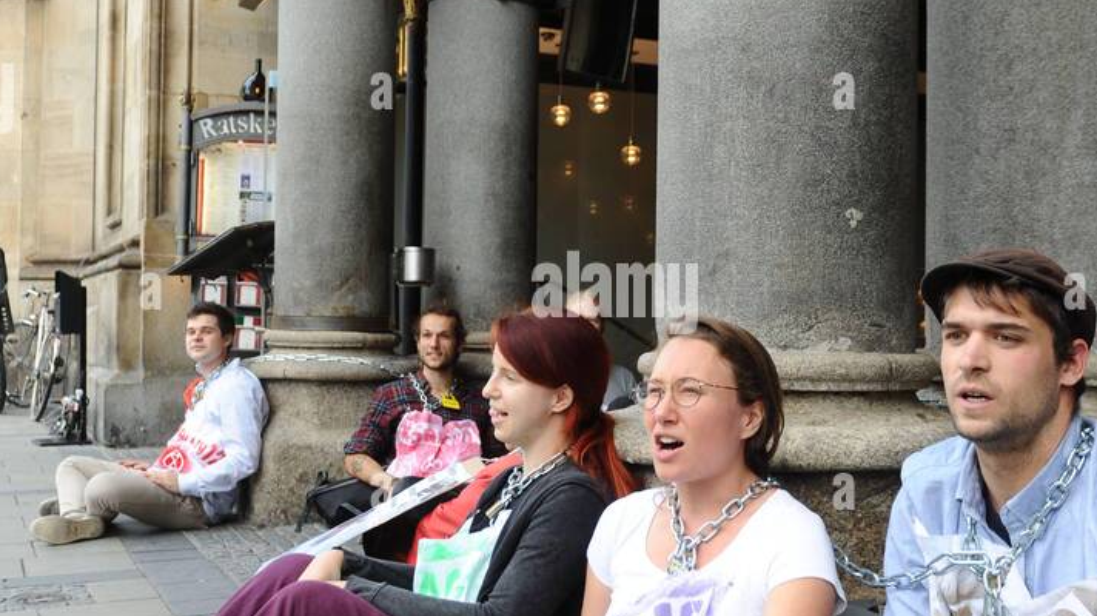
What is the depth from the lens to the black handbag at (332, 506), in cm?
641.8
